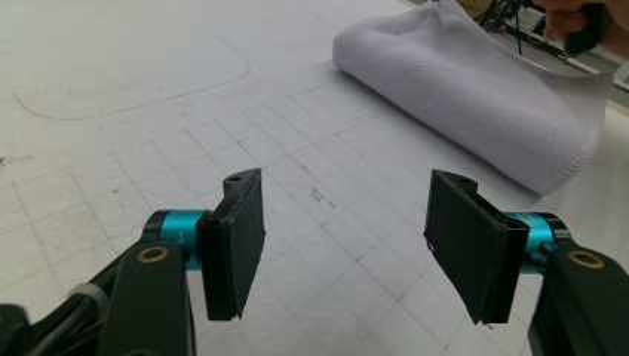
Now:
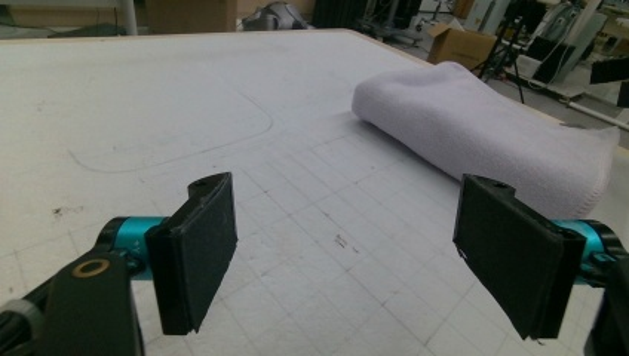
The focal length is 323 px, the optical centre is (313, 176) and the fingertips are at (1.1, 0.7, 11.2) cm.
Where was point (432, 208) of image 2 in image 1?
[416, 162]
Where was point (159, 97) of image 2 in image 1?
[122, 37]
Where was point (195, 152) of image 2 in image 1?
[161, 98]
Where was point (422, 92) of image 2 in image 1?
[406, 42]
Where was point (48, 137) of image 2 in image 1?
out of view
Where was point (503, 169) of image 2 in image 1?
[490, 131]
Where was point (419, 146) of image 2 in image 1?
[402, 103]
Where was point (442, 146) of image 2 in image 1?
[426, 105]
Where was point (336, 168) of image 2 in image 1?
[316, 118]
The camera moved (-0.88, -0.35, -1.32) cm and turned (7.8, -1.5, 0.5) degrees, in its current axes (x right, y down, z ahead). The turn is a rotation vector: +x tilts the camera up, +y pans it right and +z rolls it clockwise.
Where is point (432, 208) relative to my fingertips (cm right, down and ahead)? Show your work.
Same point in image 1: (416, 162)
Lens distortion: small
Without the rotation = (416, 162) rotated by (-7.8, 1.5, -0.5) degrees = (426, 205)
Parallax in x = 426 - 432 = -6 px, too small to triangulate
Estimated depth ≈ 22.0 cm
Right of the camera = (x - centre x) * depth / focal length = (432 - 313) * 22.0 / 323 = 8.1 cm
Down from the camera = (y - centre y) * depth / focal length = (208 - 176) * 22.0 / 323 = 2.2 cm
Offset = (right, down, depth) - fingertips = (8.1, 2.2, 22.0) - (1.1, 0.7, 11.2) = (7.0, 1.5, 10.8) cm
Between the fingers? no
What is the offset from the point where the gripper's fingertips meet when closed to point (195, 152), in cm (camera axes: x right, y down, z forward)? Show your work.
Same point in image 1: (161, 98)
Lens distortion: small
Without the rotation = (161, 98) rotated by (-7.8, 1.5, -0.5) degrees = (174, 145)
Parallax in x = 174 - 195 = -21 px
Pixels from centre = 174 - 313 = -139 px
Depth = (focal length * move right - pixels from centre * move ahead) / parallax = (323 * (-0.88) - (-139) * (-1.32)) / (-21) = (-284.24 - 183.48) / (-21) = -467.72 / (-21) = 22.3 cm
Right of the camera = (x - centre x) * depth / focal length = (195 - 313) * 22.3 / 323 = -8.1 cm
Down from the camera = (y - centre y) * depth / focal length = (152 - 176) * 22.3 / 323 = -1.7 cm
Offset = (right, down, depth) - fingertips = (-8.1, -1.7, 22.3) - (1.1, 0.7, 11.2) = (-9.2, -2.4, 11.1) cm
Between the fingers? no
